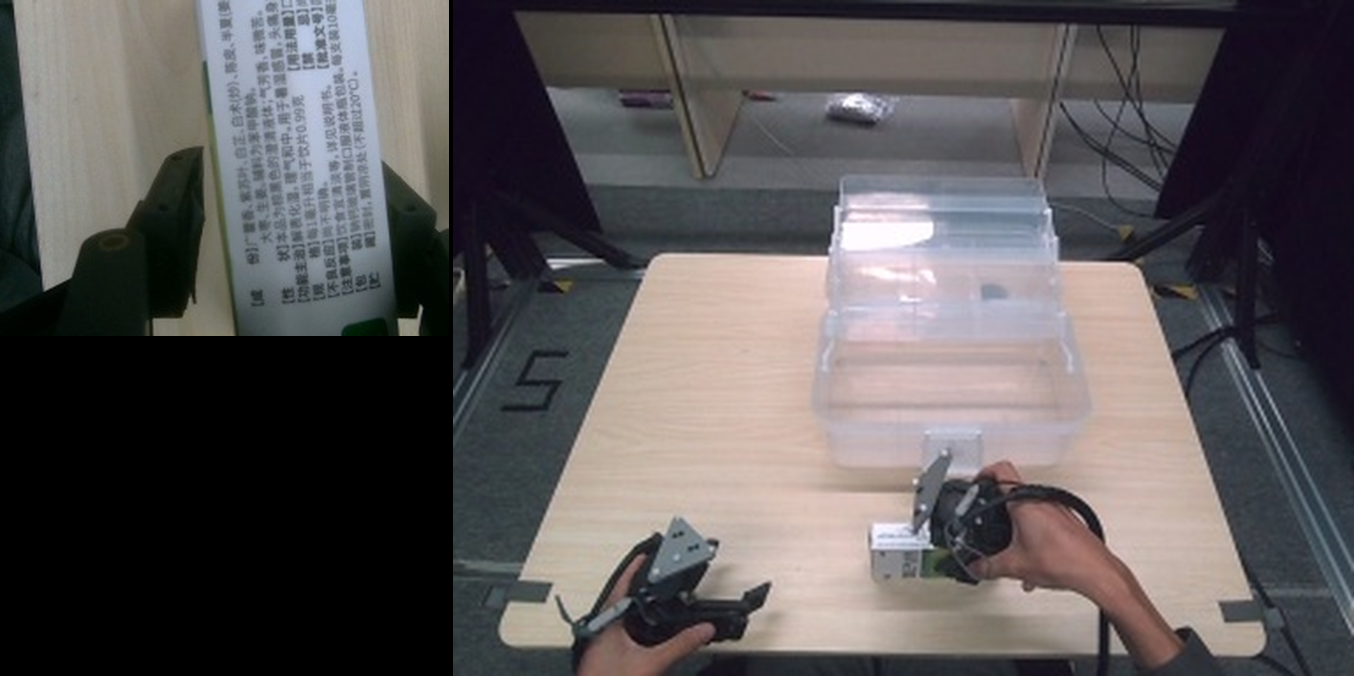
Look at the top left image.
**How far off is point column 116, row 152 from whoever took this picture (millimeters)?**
156 mm

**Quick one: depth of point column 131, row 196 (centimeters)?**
15.8 cm

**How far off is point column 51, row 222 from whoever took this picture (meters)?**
0.157 m

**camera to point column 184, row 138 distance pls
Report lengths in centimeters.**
15.7 cm

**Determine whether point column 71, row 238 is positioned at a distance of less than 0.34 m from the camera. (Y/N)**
Y

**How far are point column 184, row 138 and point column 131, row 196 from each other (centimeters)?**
3.2 cm

